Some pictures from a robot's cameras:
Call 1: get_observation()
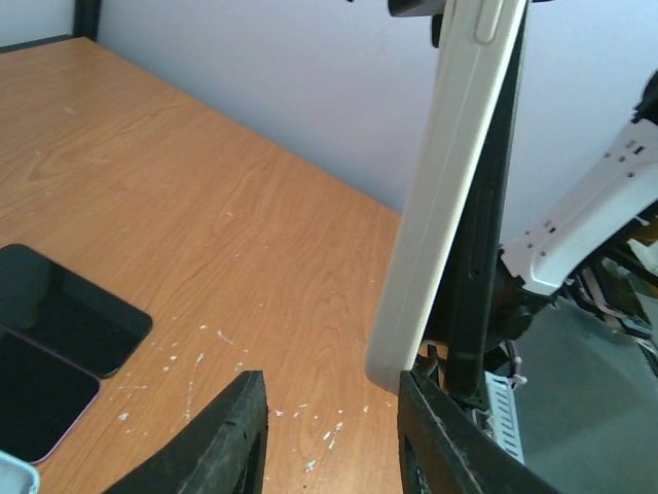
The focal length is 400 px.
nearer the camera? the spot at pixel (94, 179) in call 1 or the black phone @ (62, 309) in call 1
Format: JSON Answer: {"result": "black phone @ (62, 309) in call 1"}
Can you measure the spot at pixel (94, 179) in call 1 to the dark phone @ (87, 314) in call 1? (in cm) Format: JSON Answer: {"result_cm": 19.6}
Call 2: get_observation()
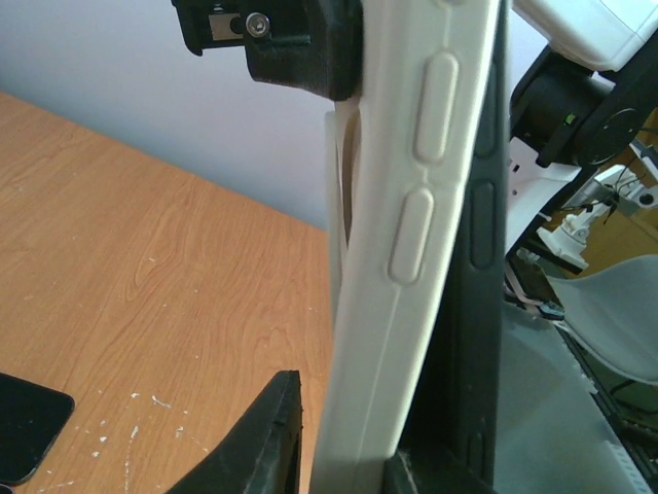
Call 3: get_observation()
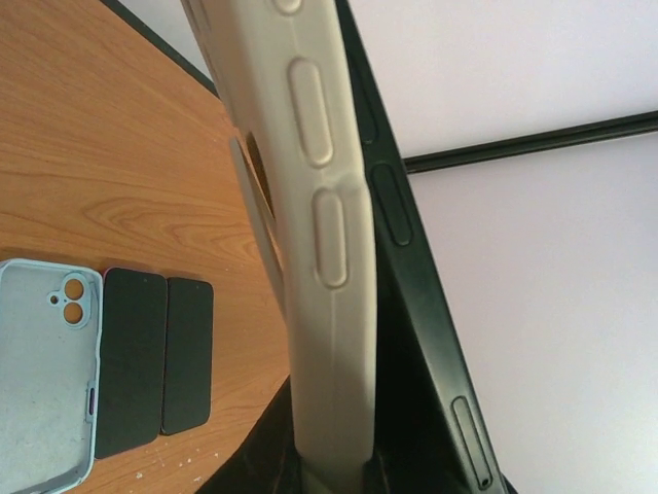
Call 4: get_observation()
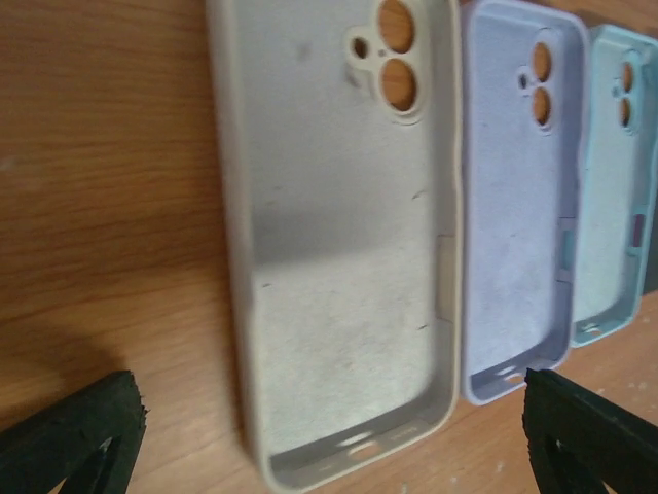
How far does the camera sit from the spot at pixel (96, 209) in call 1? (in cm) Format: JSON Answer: {"result_cm": 44.2}
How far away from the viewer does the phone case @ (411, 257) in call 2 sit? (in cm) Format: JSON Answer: {"result_cm": 5.3}
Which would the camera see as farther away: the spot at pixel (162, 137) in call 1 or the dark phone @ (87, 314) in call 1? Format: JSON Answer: {"result": "spot at pixel (162, 137) in call 1"}
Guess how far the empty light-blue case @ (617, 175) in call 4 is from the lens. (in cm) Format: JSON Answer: {"result_cm": 21.3}
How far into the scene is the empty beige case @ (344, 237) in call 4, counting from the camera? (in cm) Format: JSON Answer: {"result_cm": 12.1}
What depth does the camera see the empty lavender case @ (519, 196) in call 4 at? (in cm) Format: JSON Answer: {"result_cm": 16.7}
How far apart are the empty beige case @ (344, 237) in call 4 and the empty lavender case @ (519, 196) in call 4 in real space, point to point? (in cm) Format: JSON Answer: {"result_cm": 8.9}
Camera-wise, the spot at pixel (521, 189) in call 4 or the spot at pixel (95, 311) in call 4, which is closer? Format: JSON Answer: {"result": "spot at pixel (95, 311) in call 4"}
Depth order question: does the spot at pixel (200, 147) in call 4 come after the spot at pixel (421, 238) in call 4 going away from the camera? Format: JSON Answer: {"result": false}
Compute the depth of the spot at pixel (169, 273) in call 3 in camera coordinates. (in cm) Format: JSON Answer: {"result_cm": 40.0}
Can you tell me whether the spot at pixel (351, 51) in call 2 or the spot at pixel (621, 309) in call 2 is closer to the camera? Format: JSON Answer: {"result": "spot at pixel (351, 51) in call 2"}
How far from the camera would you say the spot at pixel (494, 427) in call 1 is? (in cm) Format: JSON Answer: {"result_cm": 48.7}
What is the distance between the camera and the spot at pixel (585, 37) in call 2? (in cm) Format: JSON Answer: {"result_cm": 28.3}
